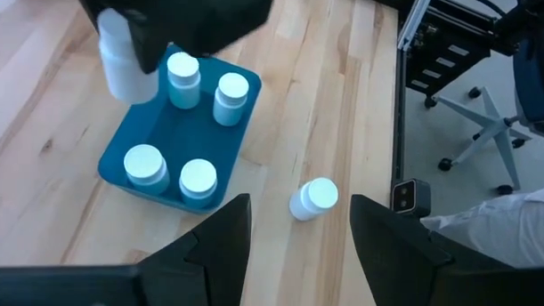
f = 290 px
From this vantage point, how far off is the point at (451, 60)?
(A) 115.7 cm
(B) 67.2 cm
B
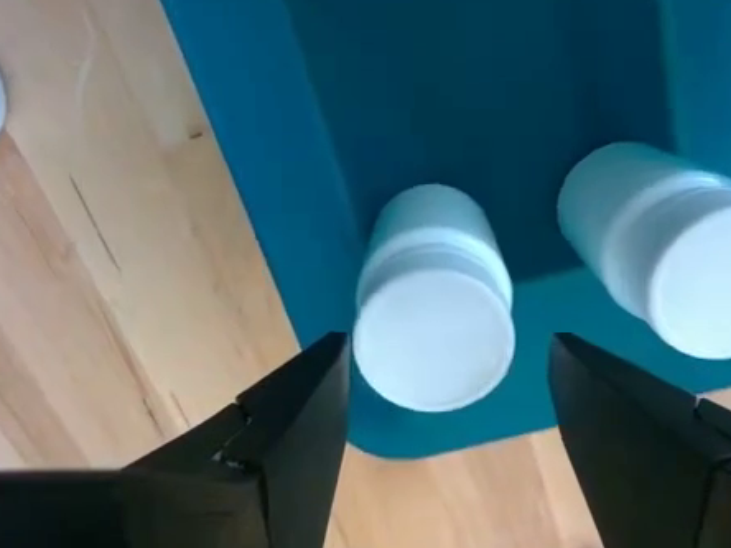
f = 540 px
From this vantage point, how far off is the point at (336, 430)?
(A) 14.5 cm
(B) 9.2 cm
B
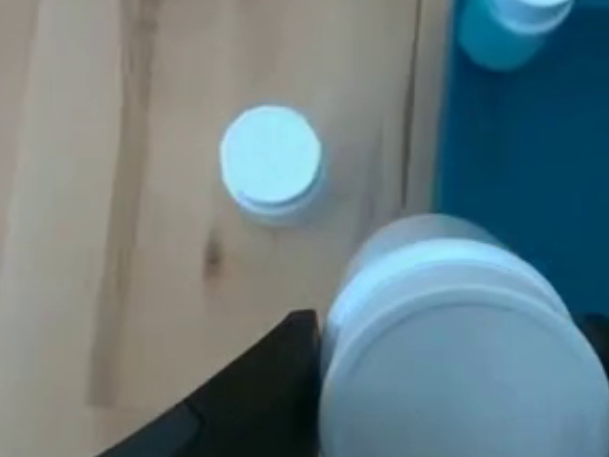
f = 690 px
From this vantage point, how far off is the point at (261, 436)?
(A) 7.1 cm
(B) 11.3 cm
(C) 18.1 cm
A
